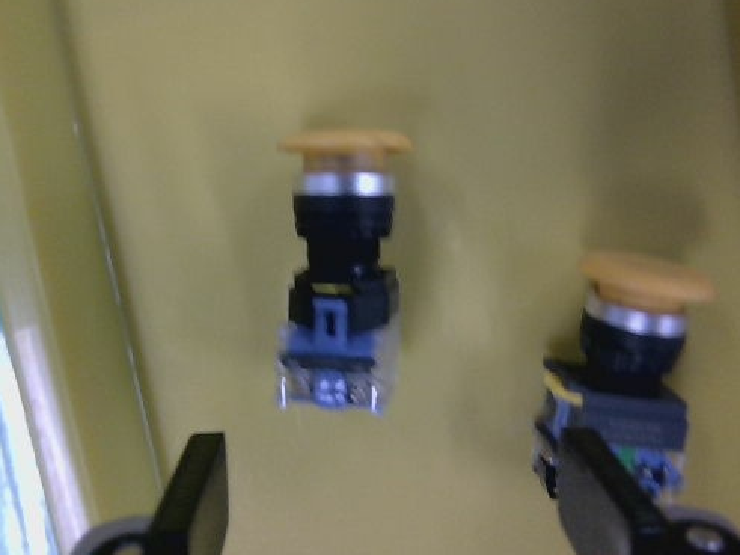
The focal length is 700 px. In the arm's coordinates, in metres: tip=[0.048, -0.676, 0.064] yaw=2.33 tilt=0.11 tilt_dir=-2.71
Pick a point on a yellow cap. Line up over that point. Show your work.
Yellow cap: pixel (627, 279)
Where the gripper would land: (378, 423)
Offset right in the image ≈ 0.071 m
Offset up in the image ≈ 0.036 m
Image right, in the arm's axes = (cos(yaw), sin(yaw)) = (cos(2.33), sin(2.33)) = (-0.688, 0.725)
Image up, in the arm's axes = (-sin(yaw), cos(yaw)) = (-0.725, -0.688)
Move = offset right × image right + offset up × image up = 0.071 × (-0.688, 0.725) + 0.036 × (-0.725, -0.688) = (-0.075, 0.027) m
Target = tip + move = (0.048, -0.676) + (-0.075, 0.027) = (-0.027, -0.649) m
Length of the move = √((-0.075)² + 0.027²) = 0.080 m
Already lined up (within 0.02 m)? 0.080 ≥ 0.02, so no
